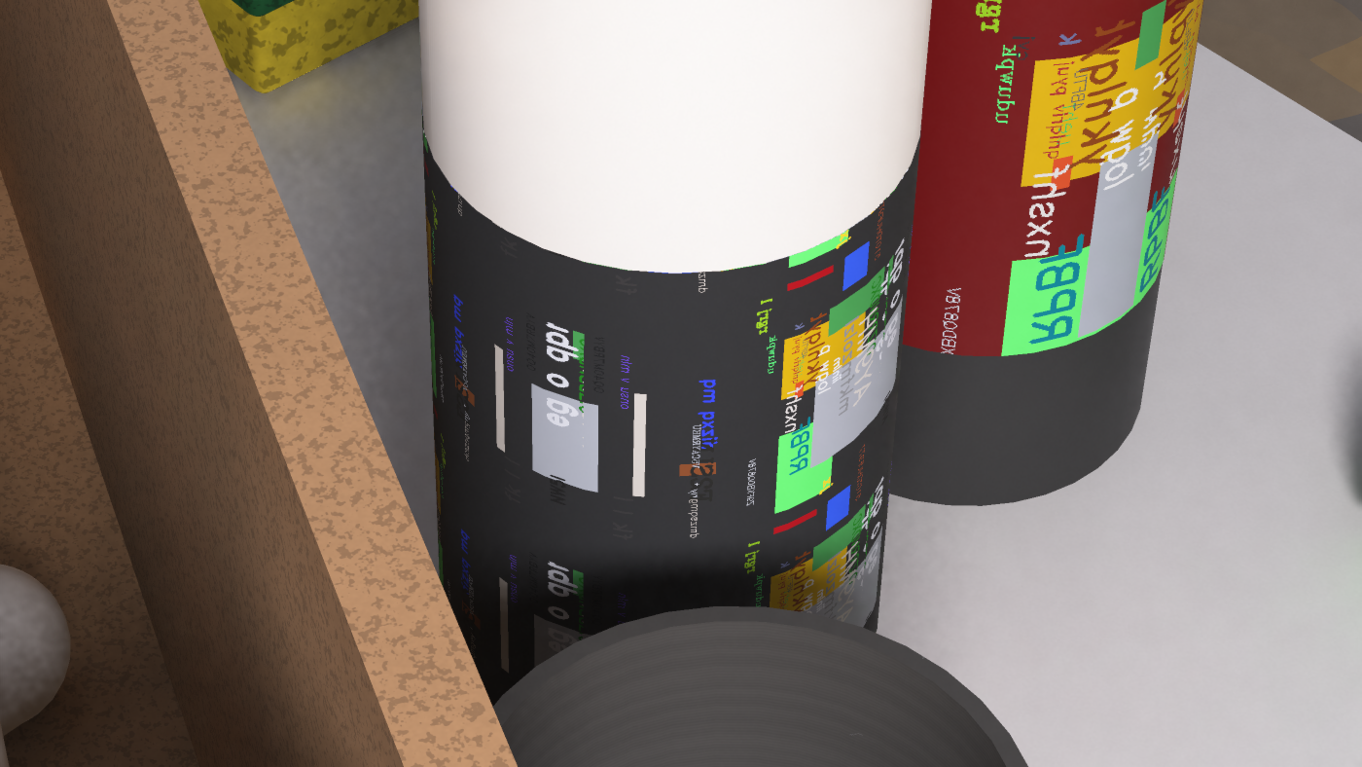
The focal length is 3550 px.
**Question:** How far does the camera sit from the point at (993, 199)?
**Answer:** 0.636 metres

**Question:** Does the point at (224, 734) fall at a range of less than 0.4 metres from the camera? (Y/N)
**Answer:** N

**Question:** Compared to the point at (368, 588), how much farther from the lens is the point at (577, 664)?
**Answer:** 0.079 metres

